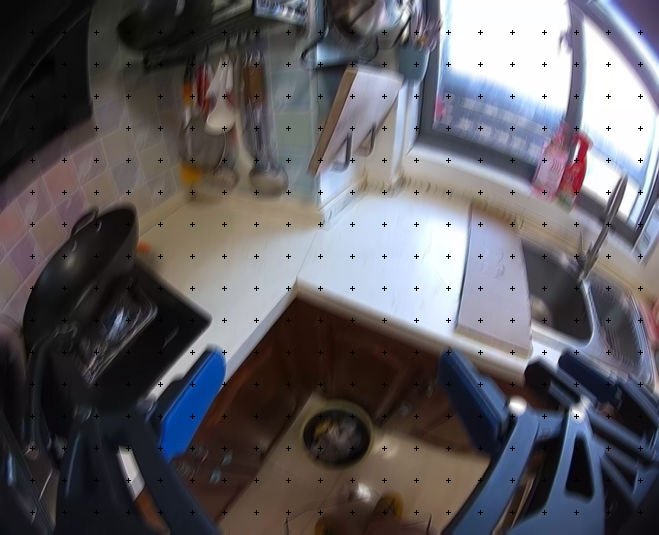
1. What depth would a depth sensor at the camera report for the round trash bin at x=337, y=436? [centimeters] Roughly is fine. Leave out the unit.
78
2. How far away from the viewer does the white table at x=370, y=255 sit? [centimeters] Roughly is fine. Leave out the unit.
52
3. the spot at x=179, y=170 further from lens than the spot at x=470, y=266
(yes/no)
Yes.
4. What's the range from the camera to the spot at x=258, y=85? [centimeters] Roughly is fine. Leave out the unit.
40
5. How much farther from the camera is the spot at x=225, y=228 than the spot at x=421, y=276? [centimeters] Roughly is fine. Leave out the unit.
13
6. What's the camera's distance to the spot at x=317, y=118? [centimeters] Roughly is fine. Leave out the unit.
43
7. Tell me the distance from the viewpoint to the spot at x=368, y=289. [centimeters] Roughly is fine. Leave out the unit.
46
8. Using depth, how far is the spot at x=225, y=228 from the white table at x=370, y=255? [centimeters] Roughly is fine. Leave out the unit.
37
